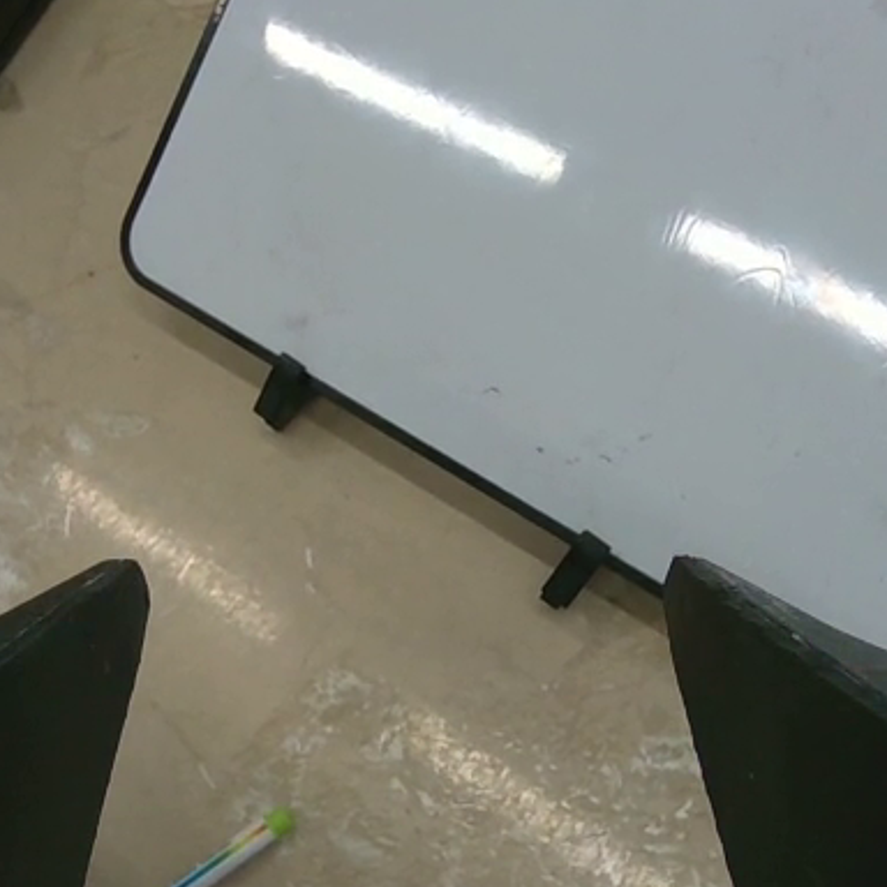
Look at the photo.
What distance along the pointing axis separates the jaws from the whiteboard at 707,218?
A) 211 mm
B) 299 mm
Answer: A)
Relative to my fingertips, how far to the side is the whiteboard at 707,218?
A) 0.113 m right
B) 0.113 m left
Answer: A)
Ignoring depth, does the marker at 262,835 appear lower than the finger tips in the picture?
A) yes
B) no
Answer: A)
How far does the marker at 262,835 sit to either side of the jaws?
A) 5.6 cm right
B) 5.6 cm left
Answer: B)
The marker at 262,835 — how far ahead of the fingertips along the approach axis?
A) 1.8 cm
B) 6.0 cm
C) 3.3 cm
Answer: C)
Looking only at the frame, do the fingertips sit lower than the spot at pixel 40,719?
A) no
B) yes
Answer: A)
